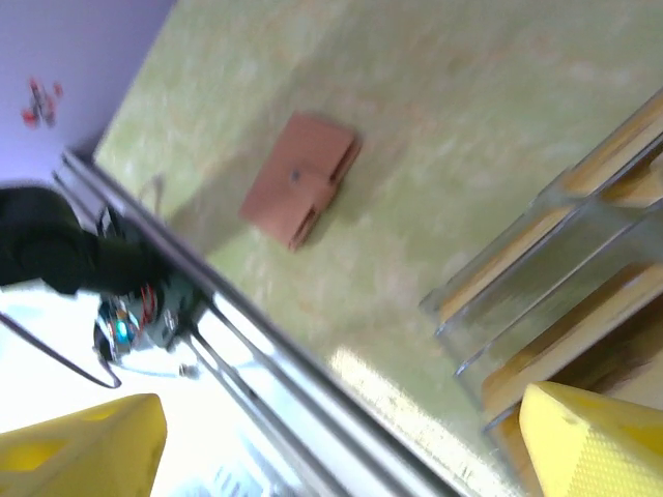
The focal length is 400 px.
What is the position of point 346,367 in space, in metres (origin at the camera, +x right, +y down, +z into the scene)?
(0.009, 0.084, 0.287)

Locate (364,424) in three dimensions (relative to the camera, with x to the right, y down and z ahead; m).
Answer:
(0.020, 0.118, 0.271)

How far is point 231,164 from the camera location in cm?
40.7

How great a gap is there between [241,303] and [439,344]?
0.587ft

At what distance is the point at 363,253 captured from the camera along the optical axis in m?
0.303

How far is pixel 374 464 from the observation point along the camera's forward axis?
0.260 metres

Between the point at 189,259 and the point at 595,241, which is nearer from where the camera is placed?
the point at 595,241

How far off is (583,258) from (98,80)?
2.219 feet

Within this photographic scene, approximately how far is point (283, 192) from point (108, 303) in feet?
0.874

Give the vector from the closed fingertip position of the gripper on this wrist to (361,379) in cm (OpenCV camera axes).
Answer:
(1.7, 5.4, 18.6)

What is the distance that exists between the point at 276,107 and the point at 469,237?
0.770 ft

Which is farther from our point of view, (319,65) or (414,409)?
(319,65)

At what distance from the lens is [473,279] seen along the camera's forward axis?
255 mm

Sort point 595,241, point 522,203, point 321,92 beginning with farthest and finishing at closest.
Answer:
point 321,92 → point 522,203 → point 595,241

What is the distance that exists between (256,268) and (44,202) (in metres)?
0.184

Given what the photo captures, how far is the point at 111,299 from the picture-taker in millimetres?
446

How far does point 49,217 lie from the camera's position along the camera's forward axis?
320mm

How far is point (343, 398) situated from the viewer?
0.284 metres

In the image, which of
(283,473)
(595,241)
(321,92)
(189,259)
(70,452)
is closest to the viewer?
(70,452)

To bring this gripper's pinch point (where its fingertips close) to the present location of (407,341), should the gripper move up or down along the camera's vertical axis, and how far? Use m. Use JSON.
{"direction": "down", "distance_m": 0.025}

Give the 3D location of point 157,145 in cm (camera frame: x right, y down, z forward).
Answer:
(-21.5, -12.7, 48.9)

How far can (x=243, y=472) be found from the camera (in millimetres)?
312

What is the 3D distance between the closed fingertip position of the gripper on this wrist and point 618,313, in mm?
111

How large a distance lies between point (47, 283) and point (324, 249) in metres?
0.234

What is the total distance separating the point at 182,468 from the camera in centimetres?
34.6

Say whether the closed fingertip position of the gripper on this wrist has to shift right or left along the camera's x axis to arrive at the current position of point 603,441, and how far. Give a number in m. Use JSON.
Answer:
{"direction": "right", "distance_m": 0.043}

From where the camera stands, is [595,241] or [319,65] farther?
[319,65]
